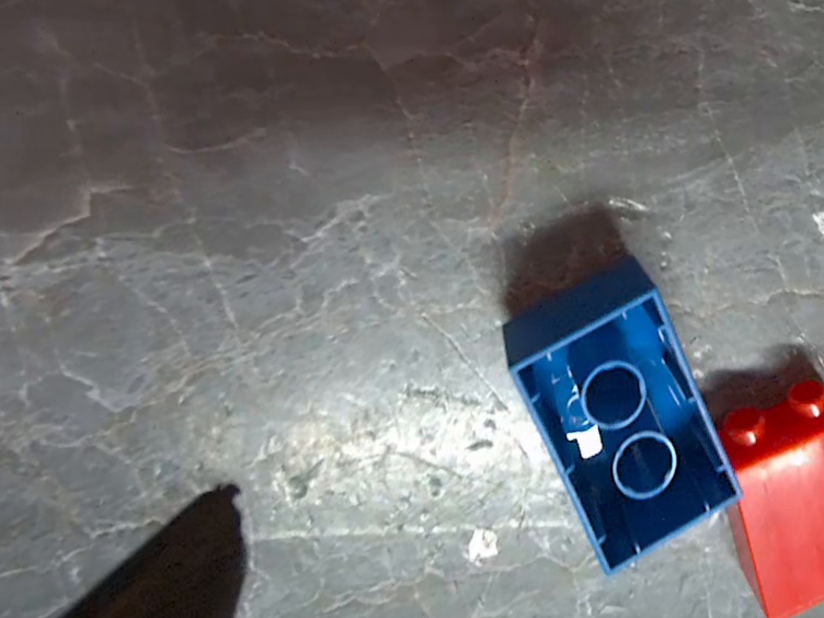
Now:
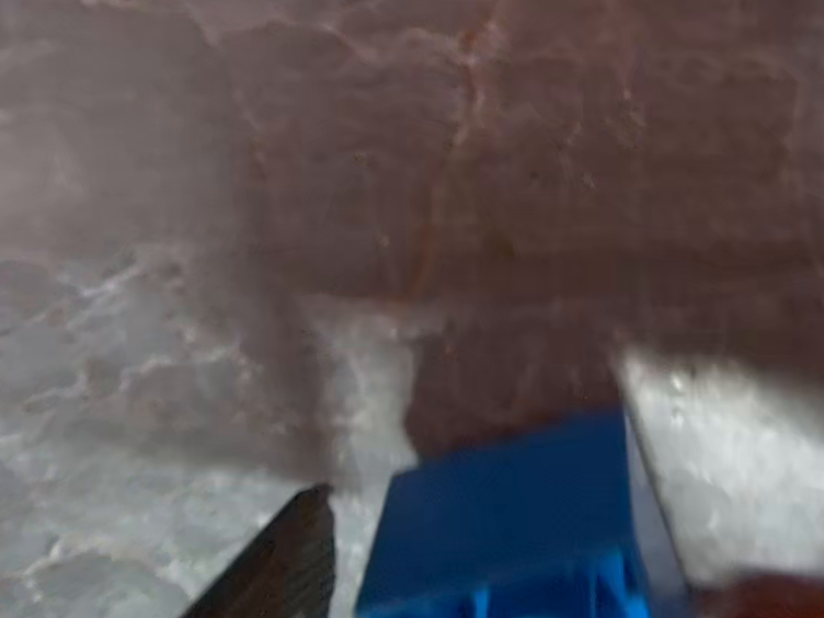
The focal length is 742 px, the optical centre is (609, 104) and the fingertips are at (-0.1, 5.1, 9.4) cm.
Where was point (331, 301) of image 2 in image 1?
[454, 223]
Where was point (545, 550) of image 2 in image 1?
[609, 313]
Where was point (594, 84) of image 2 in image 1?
[593, 67]
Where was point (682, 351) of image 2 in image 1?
[660, 223]
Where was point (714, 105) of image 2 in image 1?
[657, 70]
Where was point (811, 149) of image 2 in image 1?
[711, 87]
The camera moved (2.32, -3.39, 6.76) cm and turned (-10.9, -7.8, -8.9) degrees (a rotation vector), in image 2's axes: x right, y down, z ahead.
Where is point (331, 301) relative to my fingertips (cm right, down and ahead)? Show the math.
In image 1: (454, 223)
Lens distortion: small
Without the rotation = (454, 223) rotated by (10.9, 7.8, 8.9) degrees = (553, 63)
Shift in y = 63 − 301 = -238 px
Pixels from centre = 63 − 104 = -41 px
Depth = (focal length × move down − pixels from centre × move ahead) / shift = (742 × (-3.39) − (-41) × 6.76) / (-238) = (-2515.38 − (-277.16)) / (-238) = -2238.22 / (-238) = 9.4 cm
Right of the camera ≈ -3.5 cm
Down from the camera ≈ 2.3 cm
From the fingertips = (right, down, depth) − fingertips = (-3.5, 2.3, 9.4) − (-0.1, 5.1, 9.4) = (-3.4, -2.8, 0.0) cm
Between the fingers? no
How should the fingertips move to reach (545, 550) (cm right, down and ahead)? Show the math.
In image 1: (609, 313)
Lens distortion: small
Without the rotation = (609, 313) rotated by (10.9, 7.8, 8.9) degrees = (688, 173)
Shift in y = 173 − 550 = -377 px
Pixels from centre = 173 − 104 = 69 px
Depth = (focal length × move down − pixels from centre × move ahead) / shift = (742 × (-3.39) − 69 × 6.76) / (-377) = (-2515.38 − 466.44) / (-377) = -2981.82 / (-377) = 7.9 cm
Right of the camera ≈ -0.7 cm
Down from the camera ≈ 4.5 cm
From the fingertips = (right, down, depth) − fingertips = (-0.7, 4.5, 7.9) − (-0.1, 5.1, 9.4) = (-0.6, -0.6, -1.5) cm
Between the fingers? maybe
